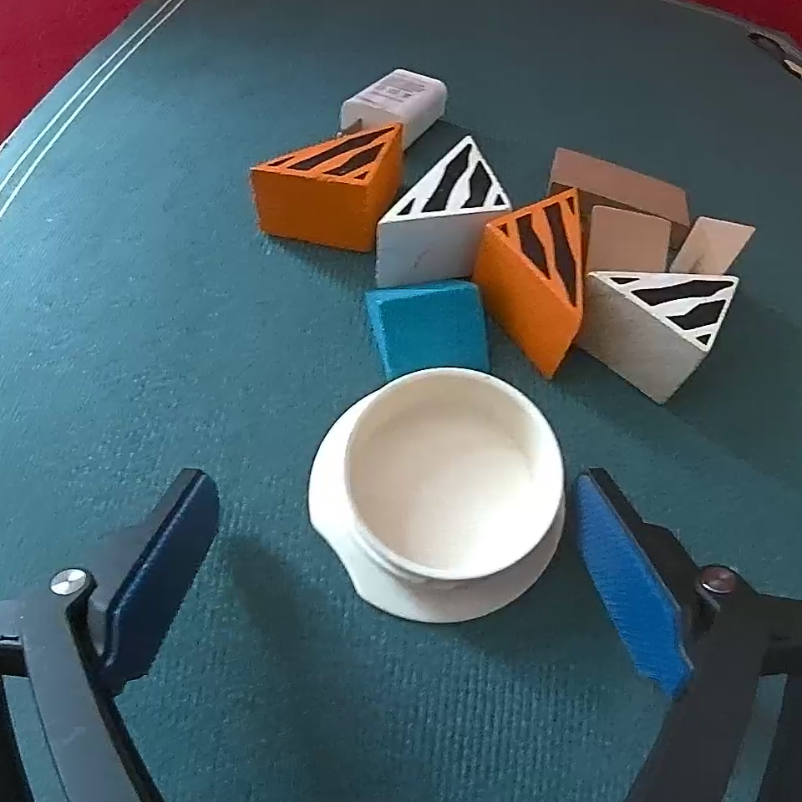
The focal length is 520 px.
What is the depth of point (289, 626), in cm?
10.5
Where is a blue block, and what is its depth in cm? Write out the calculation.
Pixel: (433, 324)
Endpoints: (374, 334), (484, 324)
Size in pixels = √((484 − 374)² + (334 − 324)²) = 110 px
Actual size ≈ 3.1 cm
Distance = focal length × actual size / size in pixels = 520 × 3.1 / 110 = 14.7 cm
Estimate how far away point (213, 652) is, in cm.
9.9
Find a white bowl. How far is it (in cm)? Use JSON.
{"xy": [452, 464], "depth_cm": 11.4}
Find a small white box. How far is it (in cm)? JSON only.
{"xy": [405, 98], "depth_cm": 19.9}
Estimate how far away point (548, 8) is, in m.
0.354
